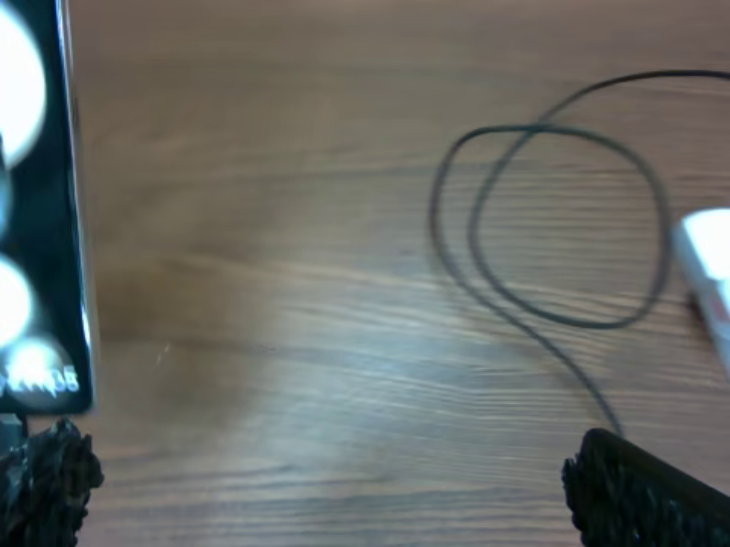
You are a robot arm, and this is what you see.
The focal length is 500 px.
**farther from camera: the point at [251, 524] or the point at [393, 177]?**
the point at [393, 177]

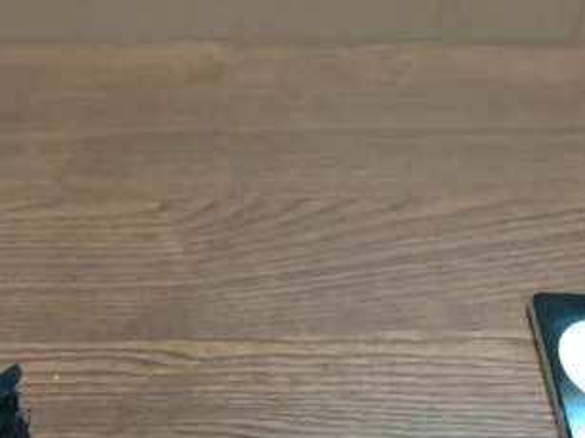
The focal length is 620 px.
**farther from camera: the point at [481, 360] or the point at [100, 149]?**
the point at [100, 149]

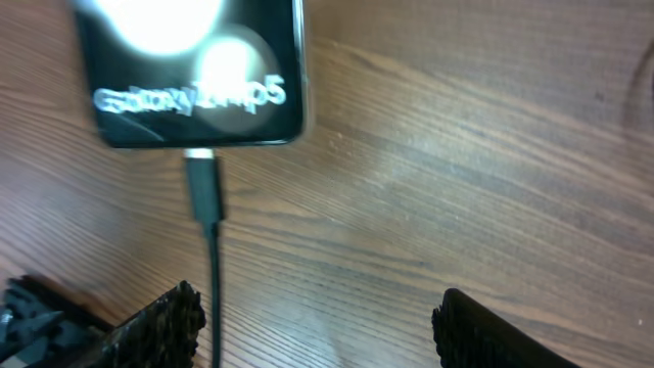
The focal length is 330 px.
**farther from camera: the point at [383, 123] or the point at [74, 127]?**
the point at [74, 127]

